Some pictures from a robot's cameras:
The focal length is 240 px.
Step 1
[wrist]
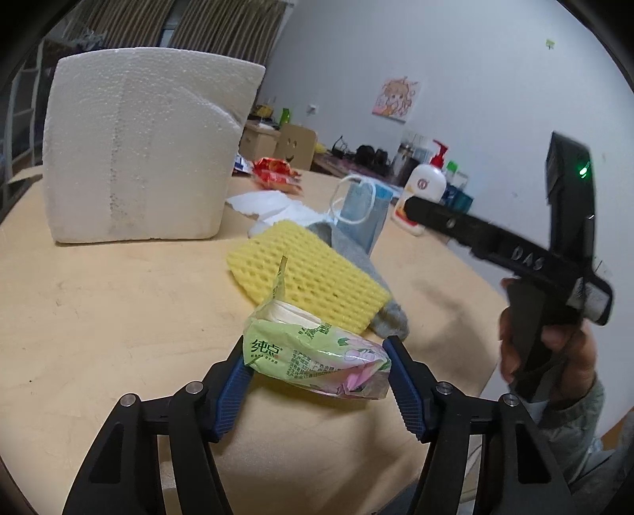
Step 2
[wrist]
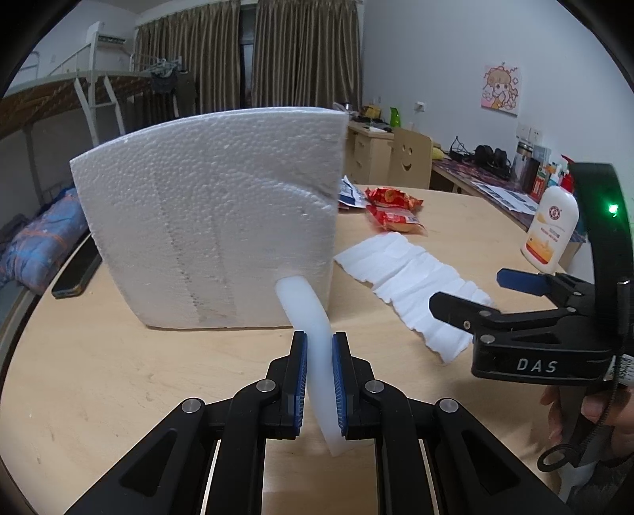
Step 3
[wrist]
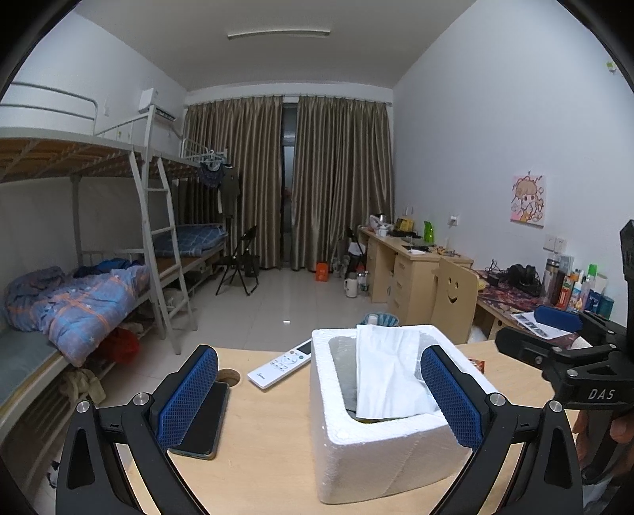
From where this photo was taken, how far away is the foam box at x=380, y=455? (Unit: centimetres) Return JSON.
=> {"value_cm": 15.5}
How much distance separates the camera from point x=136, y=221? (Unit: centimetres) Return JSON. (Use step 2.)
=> {"value_cm": 11.5}
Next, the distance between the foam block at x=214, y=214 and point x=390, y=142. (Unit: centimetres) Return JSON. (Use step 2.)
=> {"value_cm": 158.7}
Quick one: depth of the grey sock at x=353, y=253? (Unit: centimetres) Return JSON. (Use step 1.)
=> {"value_cm": 22.4}
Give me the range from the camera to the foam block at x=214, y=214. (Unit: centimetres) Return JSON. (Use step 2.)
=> {"value_cm": 12.3}
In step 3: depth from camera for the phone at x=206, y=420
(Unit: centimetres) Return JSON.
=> {"value_cm": 29.5}
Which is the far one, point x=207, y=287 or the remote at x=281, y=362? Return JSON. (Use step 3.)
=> {"value": "point x=207, y=287"}
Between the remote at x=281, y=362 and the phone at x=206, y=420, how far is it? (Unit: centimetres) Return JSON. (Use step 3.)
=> {"value_cm": 19.1}
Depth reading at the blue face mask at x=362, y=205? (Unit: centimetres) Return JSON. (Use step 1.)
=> {"value_cm": 21.1}
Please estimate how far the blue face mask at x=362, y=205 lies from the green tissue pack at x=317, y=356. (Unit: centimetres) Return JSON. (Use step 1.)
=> {"value_cm": 15.8}
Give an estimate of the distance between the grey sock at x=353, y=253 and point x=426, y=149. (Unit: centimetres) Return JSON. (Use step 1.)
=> {"value_cm": 117.8}
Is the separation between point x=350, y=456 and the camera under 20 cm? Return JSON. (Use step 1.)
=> {"value": true}
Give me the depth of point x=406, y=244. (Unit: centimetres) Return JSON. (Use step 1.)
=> {"value_cm": 40.0}
